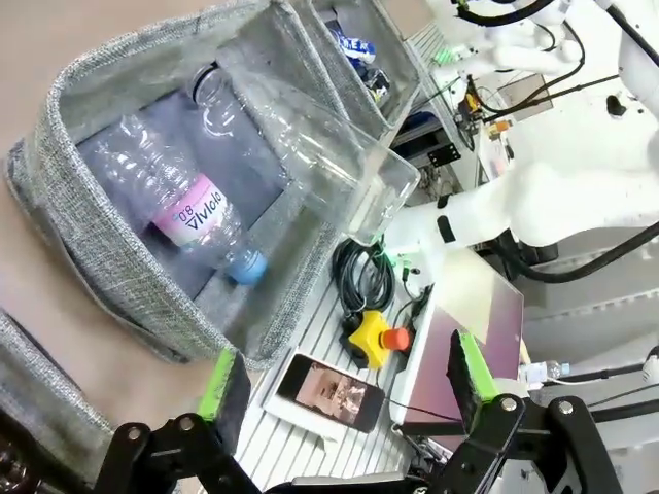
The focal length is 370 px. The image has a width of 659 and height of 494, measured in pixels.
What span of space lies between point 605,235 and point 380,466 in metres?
3.17

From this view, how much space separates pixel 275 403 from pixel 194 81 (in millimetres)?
418

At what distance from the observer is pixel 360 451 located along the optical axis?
61.3 centimetres

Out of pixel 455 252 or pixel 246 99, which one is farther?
pixel 455 252

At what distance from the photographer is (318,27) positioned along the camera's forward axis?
0.40 m

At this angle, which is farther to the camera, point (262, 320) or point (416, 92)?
point (416, 92)

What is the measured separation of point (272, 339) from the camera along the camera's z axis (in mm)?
254

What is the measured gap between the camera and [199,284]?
298 mm

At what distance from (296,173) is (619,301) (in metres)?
3.02

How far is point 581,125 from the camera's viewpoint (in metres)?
2.44

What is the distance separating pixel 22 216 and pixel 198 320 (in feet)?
0.52

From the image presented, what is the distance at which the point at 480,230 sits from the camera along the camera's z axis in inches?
27.11

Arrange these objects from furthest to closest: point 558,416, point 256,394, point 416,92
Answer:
1. point 416,92
2. point 256,394
3. point 558,416

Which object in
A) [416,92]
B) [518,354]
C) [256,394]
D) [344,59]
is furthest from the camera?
[518,354]

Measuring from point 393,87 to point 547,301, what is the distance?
2.97m

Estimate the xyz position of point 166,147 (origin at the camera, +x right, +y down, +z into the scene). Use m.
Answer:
(-0.139, -0.089, 0.283)

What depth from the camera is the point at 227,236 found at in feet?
0.95

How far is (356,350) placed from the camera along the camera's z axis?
0.65 metres

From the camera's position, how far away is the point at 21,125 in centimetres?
19.8

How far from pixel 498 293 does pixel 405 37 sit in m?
1.19

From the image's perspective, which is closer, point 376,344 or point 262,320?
point 262,320

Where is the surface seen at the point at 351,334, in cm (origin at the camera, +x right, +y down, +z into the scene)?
(3.4, 14.1, 63.4)

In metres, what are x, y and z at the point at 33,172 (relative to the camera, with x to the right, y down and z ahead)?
(-0.163, -0.044, 0.154)
